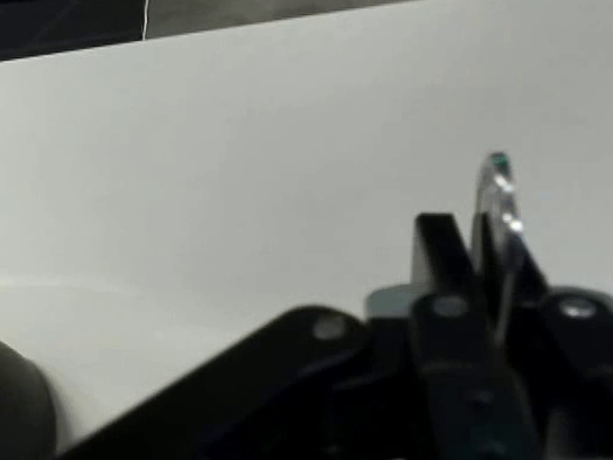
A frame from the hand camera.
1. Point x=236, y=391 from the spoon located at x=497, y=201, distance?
7.6 cm or so.
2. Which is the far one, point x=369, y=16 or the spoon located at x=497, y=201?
Point x=369, y=16, I'd say.
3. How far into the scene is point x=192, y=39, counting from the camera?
The camera is 30.2 cm from point x=192, y=39.
